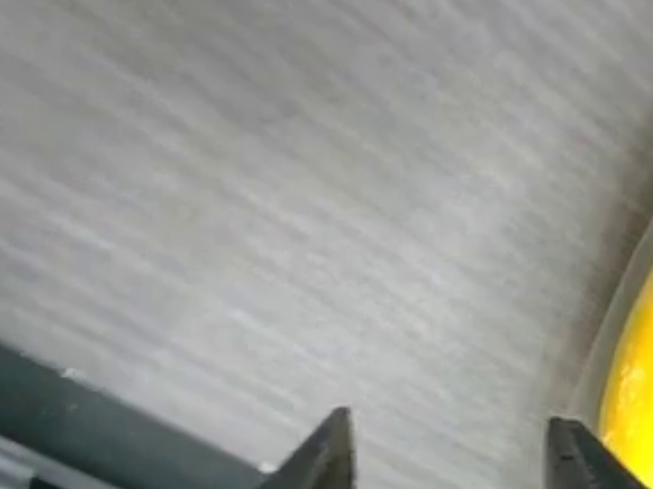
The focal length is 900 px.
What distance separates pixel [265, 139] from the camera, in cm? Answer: 21.3 centimetres.
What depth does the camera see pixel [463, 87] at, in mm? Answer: 211 millimetres.
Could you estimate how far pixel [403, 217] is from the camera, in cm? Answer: 22.4 centimetres.
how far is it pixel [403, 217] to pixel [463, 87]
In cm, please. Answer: 3.5 centimetres.
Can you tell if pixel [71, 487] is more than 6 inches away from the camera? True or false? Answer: True.
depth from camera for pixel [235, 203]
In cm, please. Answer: 21.9 centimetres.
